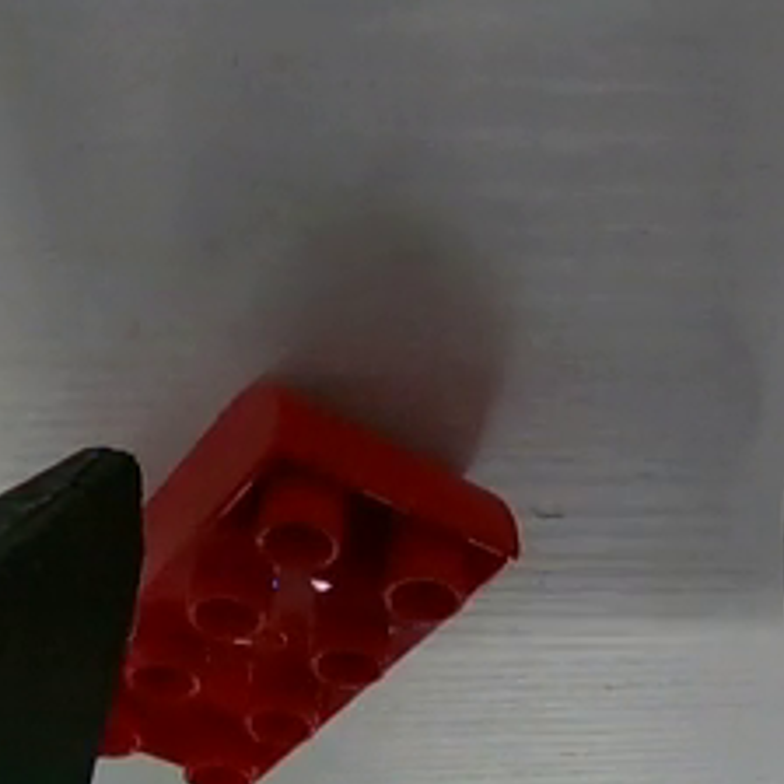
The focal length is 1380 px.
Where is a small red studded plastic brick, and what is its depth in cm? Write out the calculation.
Location: (309, 547)
Edges: (166, 480), (362, 689)
Size in pixels = √((362 − 166)² + (689 − 480)²) = 287 px
Actual size ≈ 3.4 cm
Depth = focal length × actual size ÷ size in pixels = 1380 × 3.4 ÷ 287 = 16.3 cm
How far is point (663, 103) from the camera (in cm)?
13.6
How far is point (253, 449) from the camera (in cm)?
14.8
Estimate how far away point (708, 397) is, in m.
0.16
